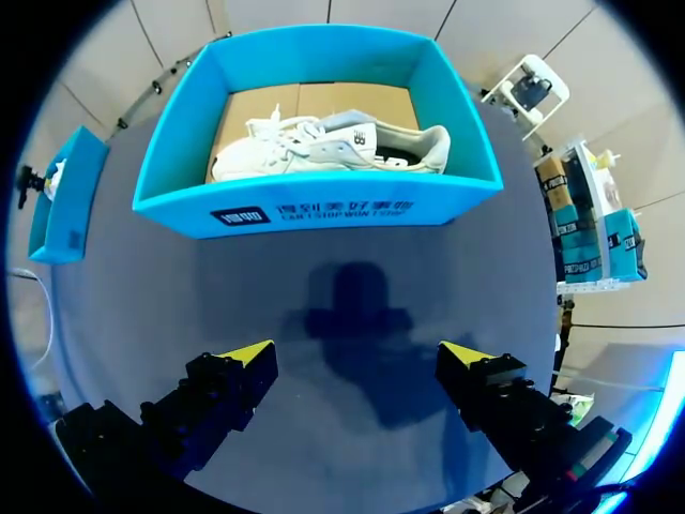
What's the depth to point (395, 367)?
Somewhere near 29 centimeters.
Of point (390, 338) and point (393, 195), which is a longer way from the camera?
That's point (390, 338).
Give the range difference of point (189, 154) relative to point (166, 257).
Around -4 centimeters, I think.
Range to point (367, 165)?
Looks like 21 centimeters.
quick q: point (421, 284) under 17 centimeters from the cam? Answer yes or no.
No.
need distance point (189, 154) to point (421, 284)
My estimate is 38 centimeters.
